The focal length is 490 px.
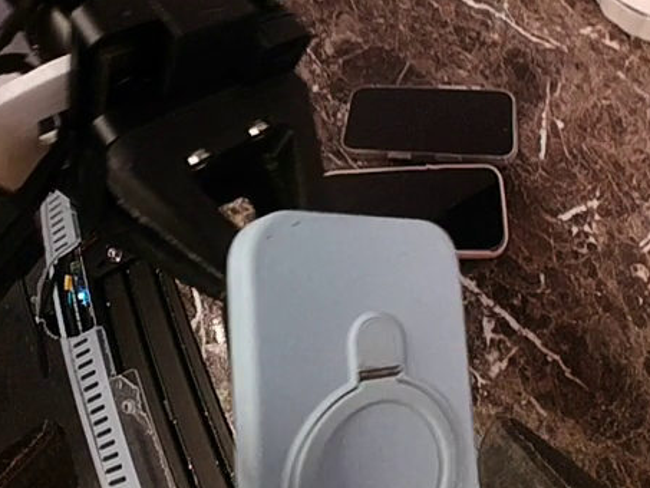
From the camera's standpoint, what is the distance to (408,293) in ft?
0.451

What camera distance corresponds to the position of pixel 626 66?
391 millimetres

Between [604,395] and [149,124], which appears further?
[604,395]

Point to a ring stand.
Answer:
[355, 392]

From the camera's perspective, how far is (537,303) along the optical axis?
1.107 ft

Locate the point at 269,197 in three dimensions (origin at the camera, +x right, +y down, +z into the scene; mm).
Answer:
(-19, -15, 162)

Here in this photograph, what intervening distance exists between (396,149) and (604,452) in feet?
0.936

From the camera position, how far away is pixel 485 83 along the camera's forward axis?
0.418 metres

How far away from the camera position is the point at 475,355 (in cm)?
33.5

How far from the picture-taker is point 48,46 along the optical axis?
5.22 inches

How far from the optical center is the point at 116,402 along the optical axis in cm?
37.4

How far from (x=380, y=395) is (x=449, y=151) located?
0.299 m

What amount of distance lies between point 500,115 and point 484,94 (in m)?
0.027

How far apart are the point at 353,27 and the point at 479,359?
349mm

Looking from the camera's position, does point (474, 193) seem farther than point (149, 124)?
Yes

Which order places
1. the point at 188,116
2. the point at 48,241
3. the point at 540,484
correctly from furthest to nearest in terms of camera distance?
the point at 48,241, the point at 188,116, the point at 540,484

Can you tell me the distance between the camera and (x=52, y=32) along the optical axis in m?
0.130

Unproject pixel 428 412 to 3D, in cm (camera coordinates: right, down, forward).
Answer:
(2.9, 4.7, 13.1)
